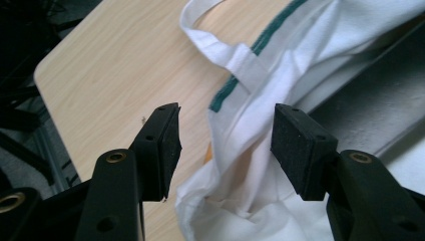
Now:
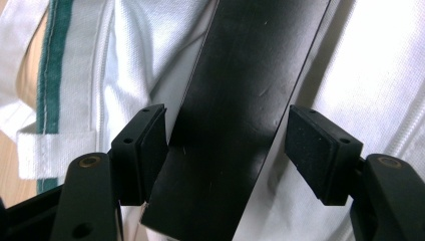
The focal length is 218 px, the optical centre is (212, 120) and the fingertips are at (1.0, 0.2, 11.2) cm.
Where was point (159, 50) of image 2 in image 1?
[332, 46]
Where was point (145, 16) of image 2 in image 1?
[338, 21]
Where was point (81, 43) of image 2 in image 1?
[299, 15]
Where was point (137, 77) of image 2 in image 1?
[308, 55]
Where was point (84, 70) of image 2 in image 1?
[288, 32]
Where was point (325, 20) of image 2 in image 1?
out of view
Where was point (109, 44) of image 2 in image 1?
[306, 26]
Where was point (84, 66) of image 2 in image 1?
[289, 29]
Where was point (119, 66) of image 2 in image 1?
[302, 42]
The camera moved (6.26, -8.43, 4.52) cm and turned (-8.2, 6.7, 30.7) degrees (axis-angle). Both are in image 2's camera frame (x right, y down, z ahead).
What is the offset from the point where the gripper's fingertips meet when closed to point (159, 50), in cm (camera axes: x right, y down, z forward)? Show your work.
Match in image 1: (332, 46)
Lens distortion: small
Corrected for the turn = (332, 46) rotated by (8.2, -6.7, -30.7) degrees = (246, -33)
Shift in x = 246 - 159 = 87 px
Pixels from centre = 246 - 212 = 34 px
Depth = (focal length * move right - pixels from centre * move ahead) / shift = (218 * 6.26 - 34 * 4.52) / 87 = (1364.68 - 153.68) / 87 = 1211 / 87 = 13.9 cm
Right of the camera = (x - centre x) * depth / focal length = (159 - 212) * 13.9 / 218 = -3.4 cm
Down from the camera = (y - centre y) * depth / focal length = (50 - 120) * 13.9 / 218 = -4.5 cm
From the fingertips = (right, down, depth) - fingertips = (-3.4, -4.5, 13.9) - (1.0, 0.2, 11.2) = (-4.4, -4.7, 2.7) cm
Is that point where the fingertips would close? no
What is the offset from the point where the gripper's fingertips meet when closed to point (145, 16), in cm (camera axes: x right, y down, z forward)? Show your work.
Match in image 1: (338, 21)
Lens distortion: small
Corrected for the turn = (338, 21) rotated by (8.2, -6.7, -30.7) degrees = (239, -61)
Shift in x = 239 - 145 = 94 px
Pixels from centre = 239 - 212 = 27 px
Depth = (focal length * move right - pixels from centre * move ahead) / shift = (218 * 6.26 - 27 * 4.52) / 94 = (1364.68 - 122.04) / 94 = 1242.64 / 94 = 13.2 cm
Right of the camera = (x - centre x) * depth / focal length = (145 - 212) * 13.2 / 218 = -4.1 cm
Down from the camera = (y - centre y) * depth / focal length = (16 - 120) * 13.2 / 218 = -6.3 cm
From the fingertips = (right, down, depth) - fingertips = (-4.1, -6.3, 13.2) - (1.0, 0.2, 11.2) = (-5.1, -6.5, 2.0) cm
Is that point where the fingertips would close? no
